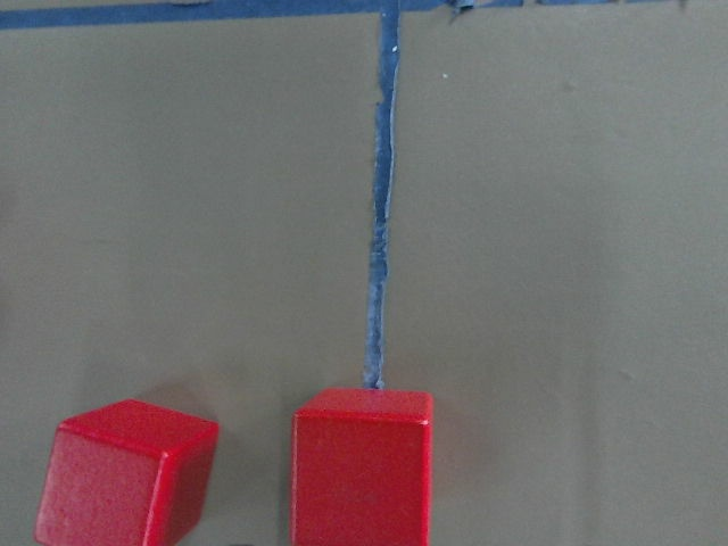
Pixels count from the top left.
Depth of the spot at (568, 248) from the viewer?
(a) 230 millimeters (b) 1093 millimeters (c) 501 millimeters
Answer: a
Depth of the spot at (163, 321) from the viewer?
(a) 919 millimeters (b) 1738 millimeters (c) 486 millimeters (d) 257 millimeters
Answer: d
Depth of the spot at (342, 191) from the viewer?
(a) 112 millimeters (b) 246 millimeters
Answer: b
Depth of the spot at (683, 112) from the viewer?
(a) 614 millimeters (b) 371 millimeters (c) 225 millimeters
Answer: c
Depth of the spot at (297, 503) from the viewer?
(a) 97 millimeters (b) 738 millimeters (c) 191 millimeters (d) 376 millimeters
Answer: c
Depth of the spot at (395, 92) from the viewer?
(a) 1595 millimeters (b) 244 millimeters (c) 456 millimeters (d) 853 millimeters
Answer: b
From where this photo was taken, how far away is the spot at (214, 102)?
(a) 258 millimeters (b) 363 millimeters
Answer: a
